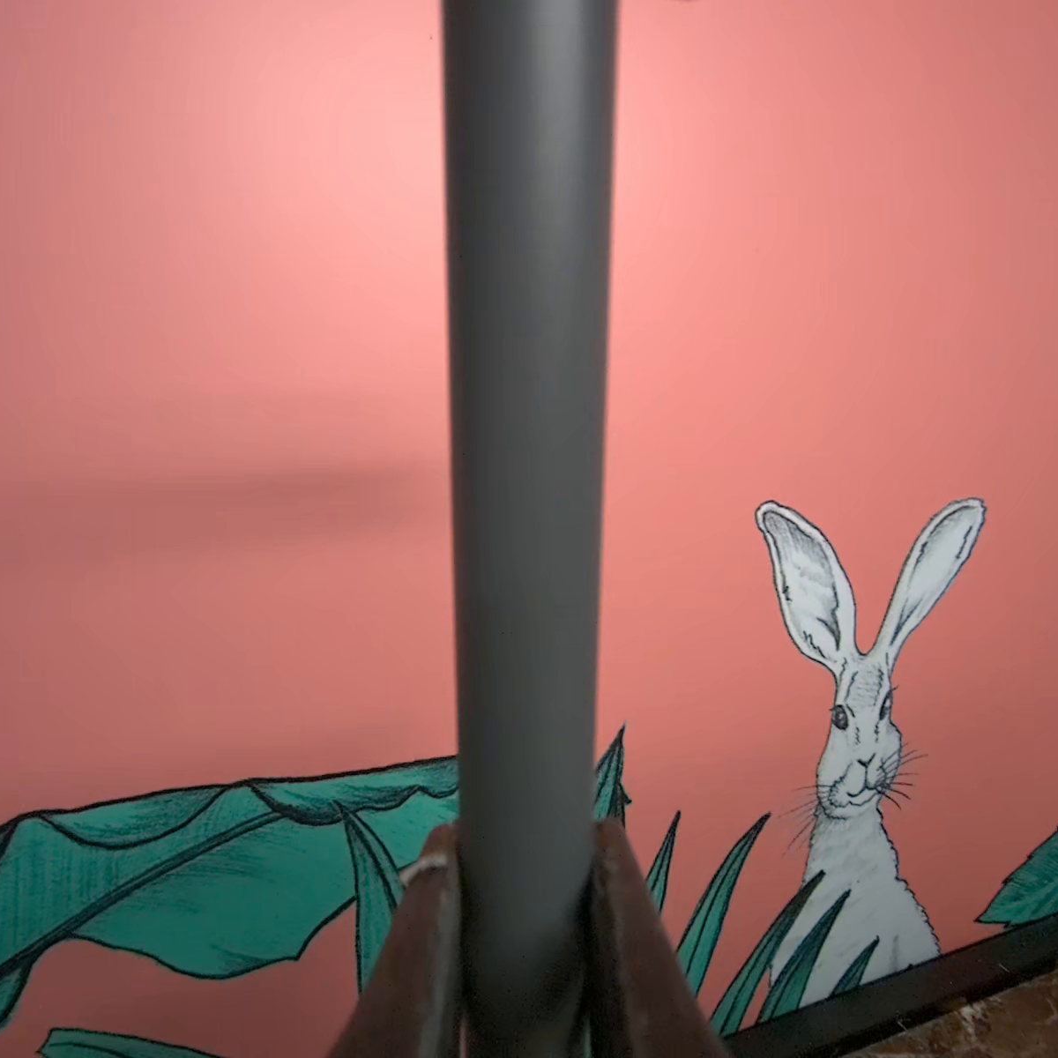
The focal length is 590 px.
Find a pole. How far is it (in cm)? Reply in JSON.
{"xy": [529, 53], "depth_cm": 5.1}
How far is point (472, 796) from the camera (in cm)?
6.8
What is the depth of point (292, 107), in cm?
21.5
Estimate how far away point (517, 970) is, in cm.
6.8
